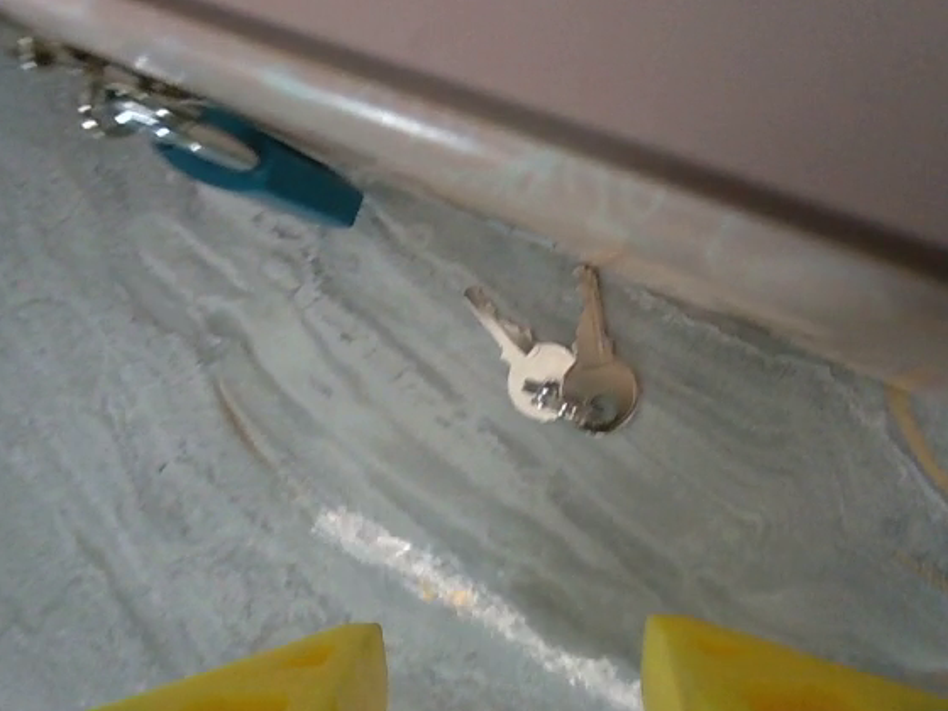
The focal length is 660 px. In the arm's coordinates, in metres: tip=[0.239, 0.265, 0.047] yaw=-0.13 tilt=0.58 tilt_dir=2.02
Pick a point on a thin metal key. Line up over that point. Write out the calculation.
Thin metal key: pixel (600, 383)
Where the gripper would land: (569, 596)
Offset right in the picture ≈ 0.007 m
Offset up in the picture ≈ 0.039 m
Picture right, in the arm's axes = (cos(yaw), sin(yaw)) = (cos(-0.13), sin(-0.13)) = (0.992, -0.130)
Picture up, in the arm's axes = (-sin(yaw), cos(yaw)) = (0.130, 0.992)
Move = offset right · picture right + offset up · picture up = 0.007 · (0.992, -0.130) + 0.039 · (0.130, 0.992) = (0.012, 0.038) m
Target = tip + move = (0.239, 0.265) + (0.012, 0.038) = (0.251, 0.303) m
Distance to move = √(0.012² + 0.038²) = 0.040 m
Lined up before the move (within 0.02 m)? 0.040 ≥ 0.02, so no
